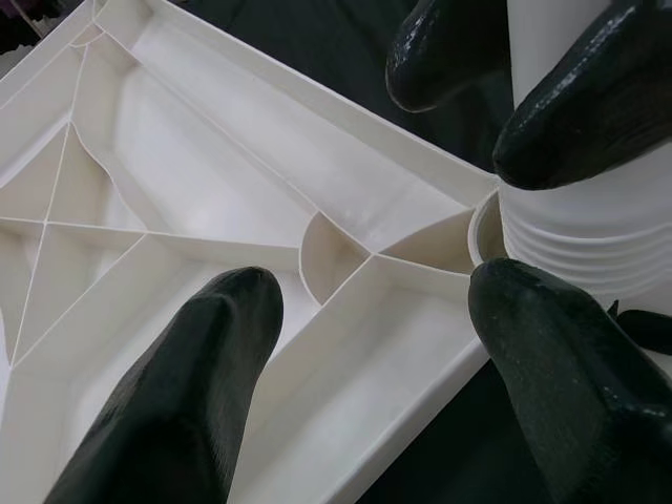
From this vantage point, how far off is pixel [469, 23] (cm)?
10.1
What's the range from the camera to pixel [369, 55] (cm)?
27.4
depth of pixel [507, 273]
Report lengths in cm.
8.8
